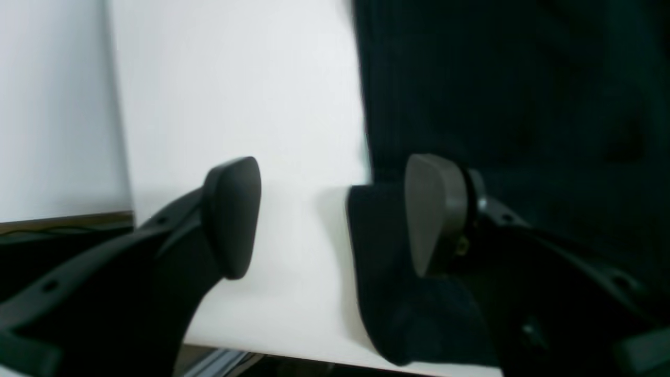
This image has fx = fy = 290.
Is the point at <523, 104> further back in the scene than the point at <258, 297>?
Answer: No
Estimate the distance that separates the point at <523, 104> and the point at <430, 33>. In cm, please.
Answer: 8.3 cm
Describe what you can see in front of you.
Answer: A dark cloth lies over the right side of a plain white surface, with one part of it sitting between my two black gripper fingers. The white surface is bare on the left, and some darker clutter shows past its edges at the lower left.
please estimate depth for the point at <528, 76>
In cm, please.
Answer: 18.2 cm
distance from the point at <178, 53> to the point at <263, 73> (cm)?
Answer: 11.5 cm
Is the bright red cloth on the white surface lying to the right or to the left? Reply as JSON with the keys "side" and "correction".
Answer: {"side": "right", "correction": "The cloth is dark, close to black, not bright red."}
